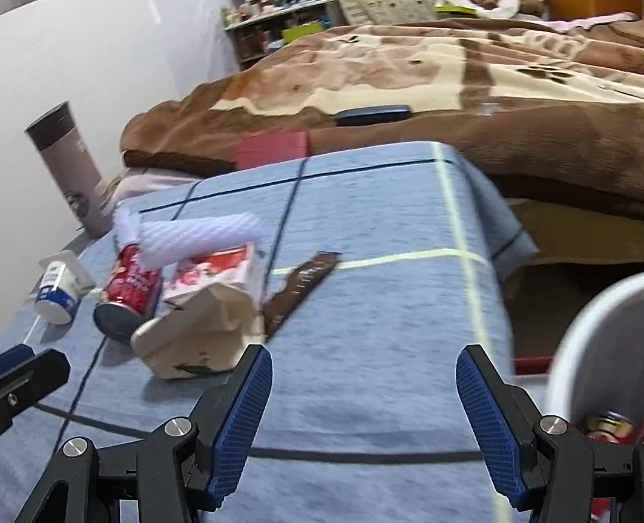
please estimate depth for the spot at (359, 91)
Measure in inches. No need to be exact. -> 31 in.
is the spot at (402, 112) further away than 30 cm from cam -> Yes.
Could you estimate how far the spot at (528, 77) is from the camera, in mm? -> 640 mm.
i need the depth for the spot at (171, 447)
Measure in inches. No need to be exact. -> 3 in.
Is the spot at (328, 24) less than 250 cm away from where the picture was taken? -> Yes.
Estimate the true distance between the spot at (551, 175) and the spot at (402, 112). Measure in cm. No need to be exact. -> 29 cm.
